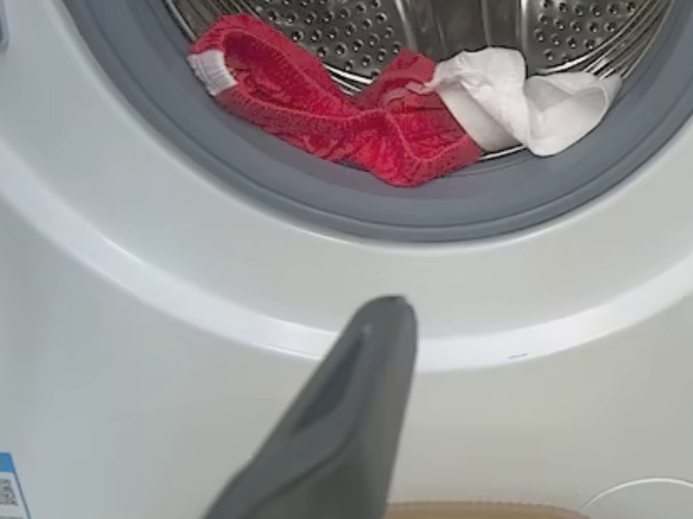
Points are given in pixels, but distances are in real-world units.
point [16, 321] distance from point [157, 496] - 0.148 m.
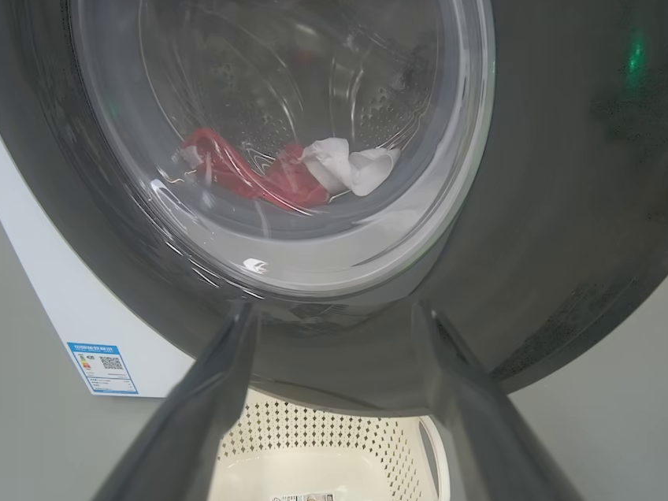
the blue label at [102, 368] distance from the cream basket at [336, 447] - 0.345 m.
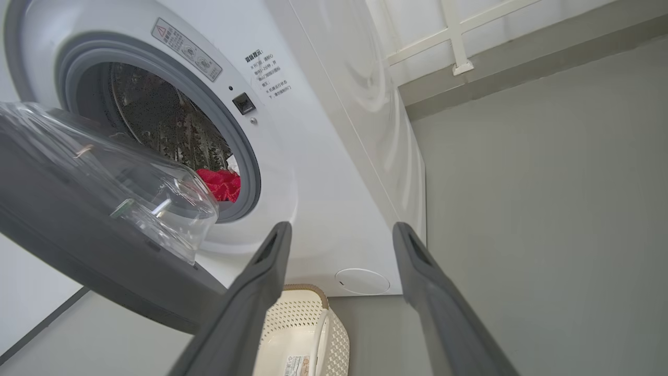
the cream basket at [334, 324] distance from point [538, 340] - 0.323 m.
